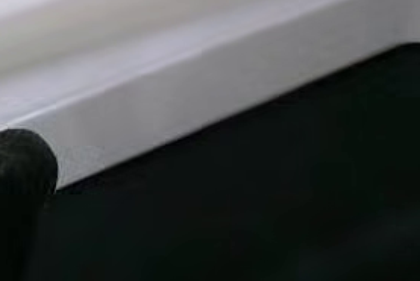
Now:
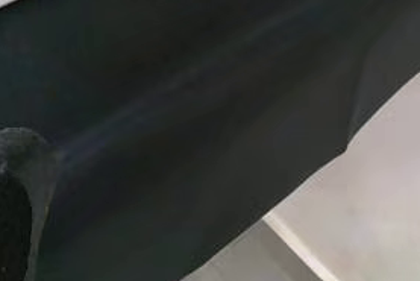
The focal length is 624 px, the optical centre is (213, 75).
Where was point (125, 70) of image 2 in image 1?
out of view
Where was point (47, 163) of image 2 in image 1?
on the gripper
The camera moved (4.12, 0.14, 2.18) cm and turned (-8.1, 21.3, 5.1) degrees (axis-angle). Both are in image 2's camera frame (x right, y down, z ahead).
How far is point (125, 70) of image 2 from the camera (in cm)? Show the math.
Same point in image 1: out of view, so can't triangulate
Estimated depth ≈ 21.6 cm
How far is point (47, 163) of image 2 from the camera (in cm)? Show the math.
Same point in image 1: it moves with the camera, so can't triangulate
Estimated depth ≈ 9.9 cm
